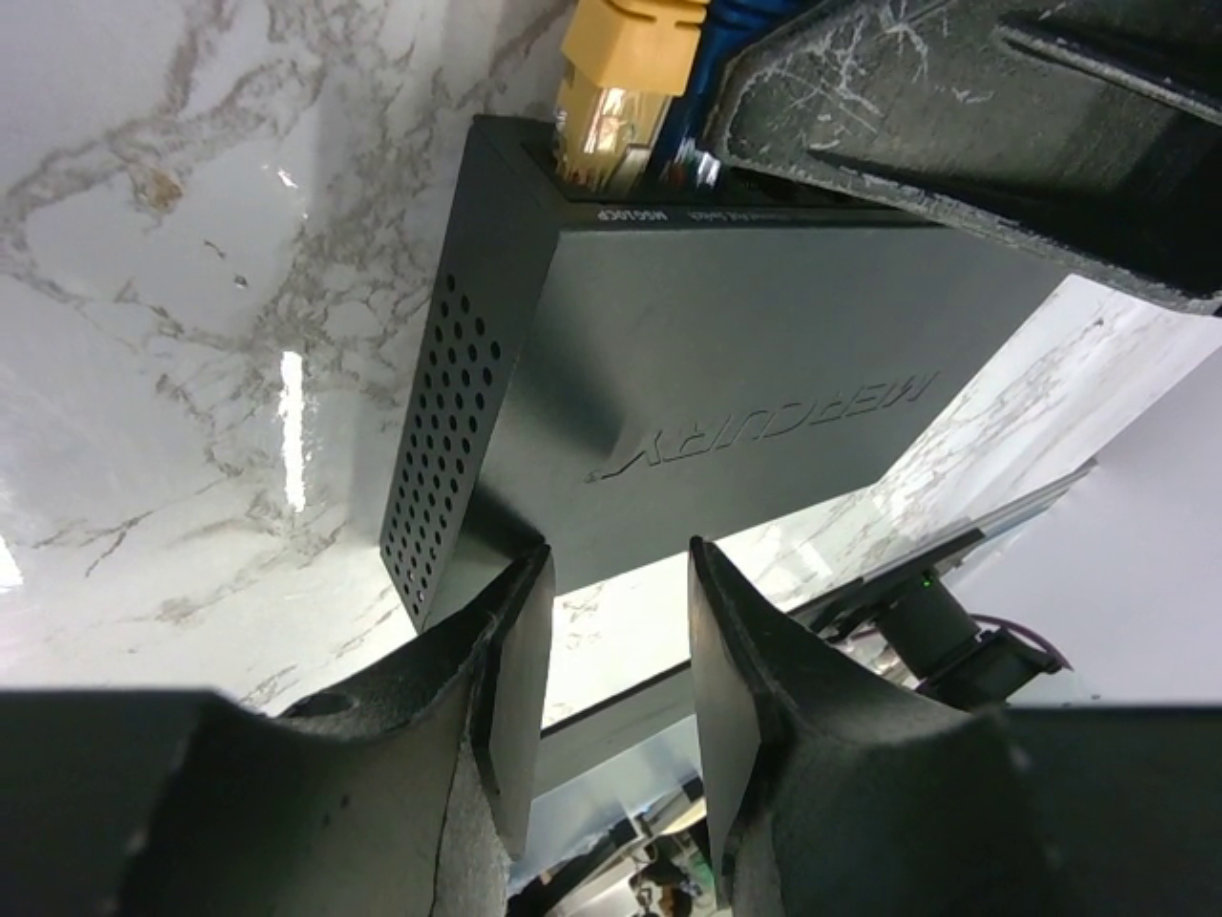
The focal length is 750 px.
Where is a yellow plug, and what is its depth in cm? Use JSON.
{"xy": [631, 48], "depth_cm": 8.3}
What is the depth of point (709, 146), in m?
0.093
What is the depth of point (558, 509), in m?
0.141
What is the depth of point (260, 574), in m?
0.149
